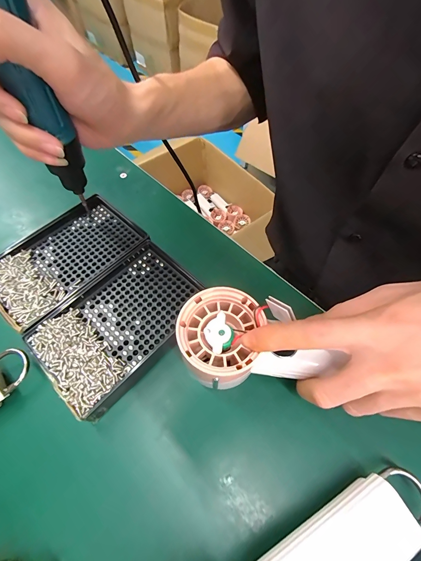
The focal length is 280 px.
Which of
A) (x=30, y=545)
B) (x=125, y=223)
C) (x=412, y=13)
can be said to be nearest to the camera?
(x=412, y=13)

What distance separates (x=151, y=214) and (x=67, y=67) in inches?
6.81

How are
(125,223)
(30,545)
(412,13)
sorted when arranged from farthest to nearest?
(125,223)
(30,545)
(412,13)

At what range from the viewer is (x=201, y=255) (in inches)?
12.09

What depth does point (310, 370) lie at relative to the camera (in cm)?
19.5

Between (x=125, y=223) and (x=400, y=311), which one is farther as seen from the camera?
(x=125, y=223)

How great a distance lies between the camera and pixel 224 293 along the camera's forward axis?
0.204 metres

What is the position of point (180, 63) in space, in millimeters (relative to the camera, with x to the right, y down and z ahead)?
(-172, -1252, 1600)

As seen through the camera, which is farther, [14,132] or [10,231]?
[10,231]

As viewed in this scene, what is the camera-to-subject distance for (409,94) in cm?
16.4

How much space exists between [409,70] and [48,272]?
0.307m

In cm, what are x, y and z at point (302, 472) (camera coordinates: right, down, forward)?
(6.5, 13.5, 19.5)

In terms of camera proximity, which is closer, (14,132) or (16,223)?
(14,132)

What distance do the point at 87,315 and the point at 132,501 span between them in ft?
0.466

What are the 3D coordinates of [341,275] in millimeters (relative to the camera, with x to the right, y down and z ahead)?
(132, -5, 279)

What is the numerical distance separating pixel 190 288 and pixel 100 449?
0.479ft

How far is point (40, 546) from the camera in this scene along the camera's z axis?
180 mm

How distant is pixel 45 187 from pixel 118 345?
9.24 inches

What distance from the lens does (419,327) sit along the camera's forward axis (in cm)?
15.3

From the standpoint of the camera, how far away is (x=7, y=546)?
17.8 cm

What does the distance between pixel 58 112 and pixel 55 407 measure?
22.1cm

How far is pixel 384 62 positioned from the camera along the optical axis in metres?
0.167

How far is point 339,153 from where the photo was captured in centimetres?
22.5
